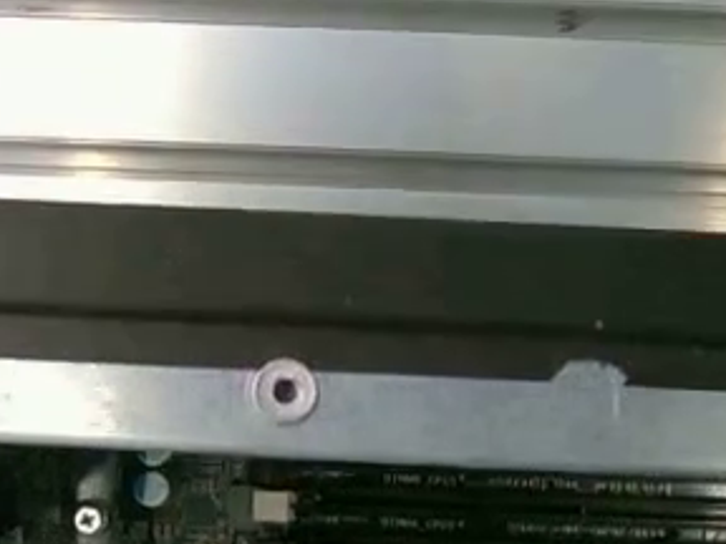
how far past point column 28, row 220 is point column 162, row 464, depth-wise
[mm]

145

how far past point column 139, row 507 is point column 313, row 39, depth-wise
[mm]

33

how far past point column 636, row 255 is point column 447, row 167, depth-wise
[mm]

178

